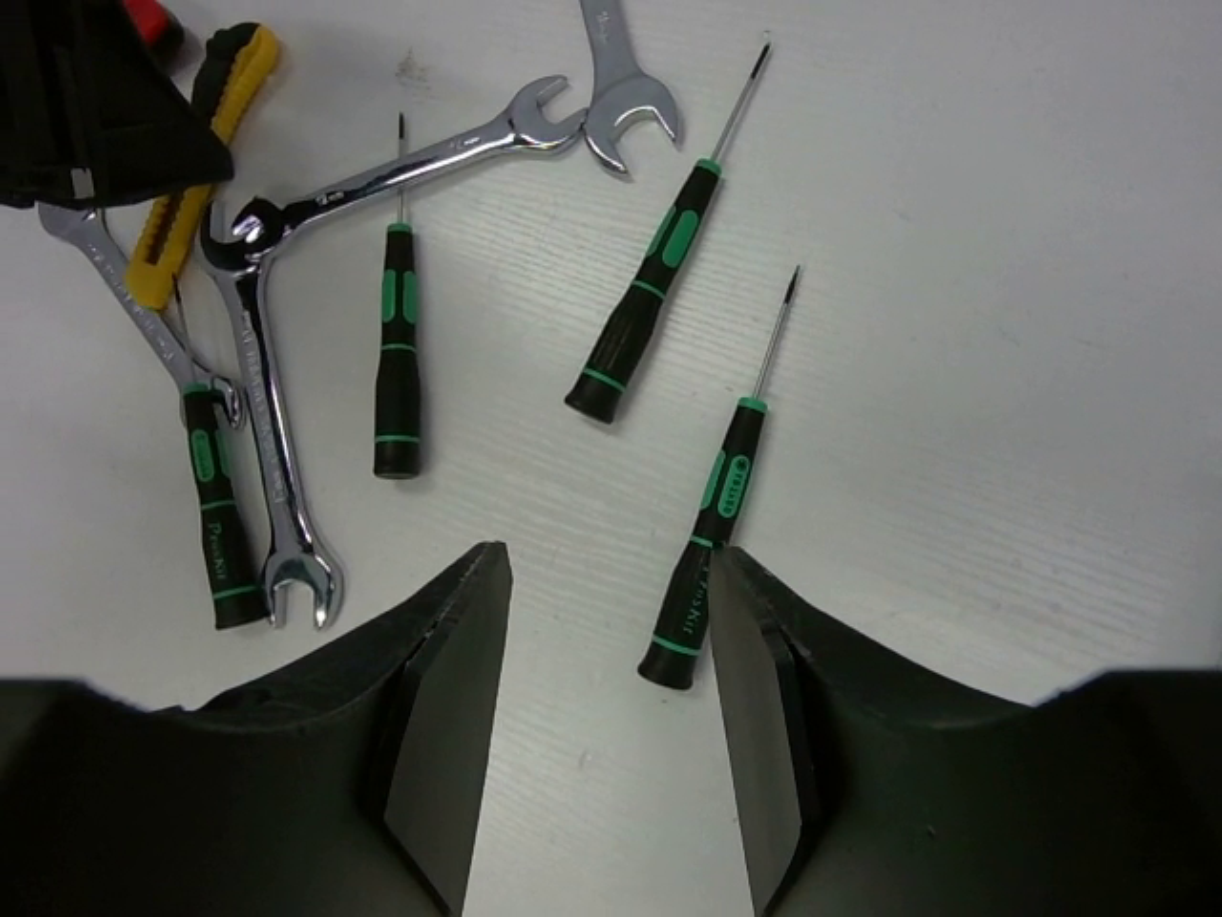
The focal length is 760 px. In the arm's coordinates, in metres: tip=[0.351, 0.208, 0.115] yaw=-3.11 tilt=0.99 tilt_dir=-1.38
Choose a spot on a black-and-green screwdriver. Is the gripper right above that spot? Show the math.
Black-and-green screwdriver: at (716, 507)
Where the gripper would land: (682, 553)
Offset right in the picture ≈ 0.011 m
Offset up in the picture ≈ 0.015 m
Picture right, in the arm's axes = (cos(yaw), sin(yaw)) = (cos(-3.11), sin(-3.11)) = (-1.000, -0.032)
Picture up, in the arm's axes = (-sin(yaw), cos(yaw)) = (0.032, -1.000)
Move = offset right × picture right + offset up × picture up = 0.011 × (-1.000, -0.032) + 0.015 × (0.032, -1.000) = (-0.011, -0.015) m
New position = tip + move = (0.351, 0.208) + (-0.011, -0.015) = (0.340, 0.193) m
Distance to move = √((-0.011)² + (-0.015)²) = 0.019 m
Lined up (within 0.02 m)? 0.019 < 0.02, so yes
